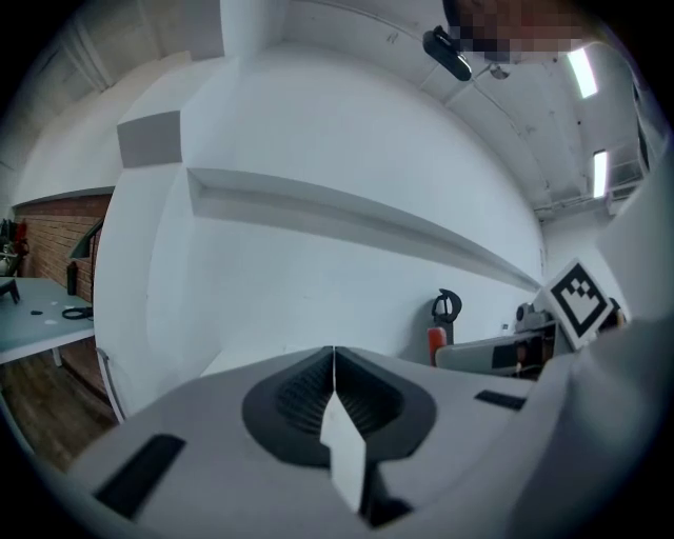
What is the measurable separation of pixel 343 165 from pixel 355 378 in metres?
0.73

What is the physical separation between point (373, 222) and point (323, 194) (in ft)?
1.02

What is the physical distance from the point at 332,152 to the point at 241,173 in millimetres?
384

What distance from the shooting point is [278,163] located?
53.0cm

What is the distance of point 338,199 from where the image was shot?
66.4 centimetres

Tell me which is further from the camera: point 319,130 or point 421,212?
point 421,212

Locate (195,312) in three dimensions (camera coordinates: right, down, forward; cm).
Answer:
(-61.2, 18.4, 54.0)

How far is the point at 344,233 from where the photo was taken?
757 mm

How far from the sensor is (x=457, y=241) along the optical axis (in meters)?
0.91

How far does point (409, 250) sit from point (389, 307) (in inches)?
13.83

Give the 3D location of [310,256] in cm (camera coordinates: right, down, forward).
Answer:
(-12.1, -5.9, 70.2)

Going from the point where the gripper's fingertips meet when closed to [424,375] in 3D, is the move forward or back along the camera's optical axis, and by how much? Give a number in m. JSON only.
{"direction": "back", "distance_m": 0.046}

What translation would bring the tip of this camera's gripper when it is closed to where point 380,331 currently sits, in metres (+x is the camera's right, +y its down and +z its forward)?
(0.220, 0.270, 0.676)

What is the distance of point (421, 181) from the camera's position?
2.425ft

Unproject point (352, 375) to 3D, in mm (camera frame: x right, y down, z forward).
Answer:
(9, 64, 86)

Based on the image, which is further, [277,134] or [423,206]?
[423,206]

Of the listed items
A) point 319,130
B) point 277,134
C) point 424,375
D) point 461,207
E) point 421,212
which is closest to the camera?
point 424,375

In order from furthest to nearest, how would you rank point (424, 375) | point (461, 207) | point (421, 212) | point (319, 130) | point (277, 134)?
point (461, 207) → point (421, 212) → point (319, 130) → point (277, 134) → point (424, 375)

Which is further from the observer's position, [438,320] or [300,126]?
[438,320]

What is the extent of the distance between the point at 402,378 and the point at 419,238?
3.242 feet

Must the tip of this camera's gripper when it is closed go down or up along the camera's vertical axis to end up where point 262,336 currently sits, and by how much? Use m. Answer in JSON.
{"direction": "down", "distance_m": 0.236}

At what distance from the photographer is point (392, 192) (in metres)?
0.67

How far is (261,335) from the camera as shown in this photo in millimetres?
621

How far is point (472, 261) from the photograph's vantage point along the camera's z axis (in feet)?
3.51

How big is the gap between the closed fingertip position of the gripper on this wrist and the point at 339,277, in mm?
627

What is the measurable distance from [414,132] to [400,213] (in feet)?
2.18

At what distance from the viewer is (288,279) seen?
669 millimetres
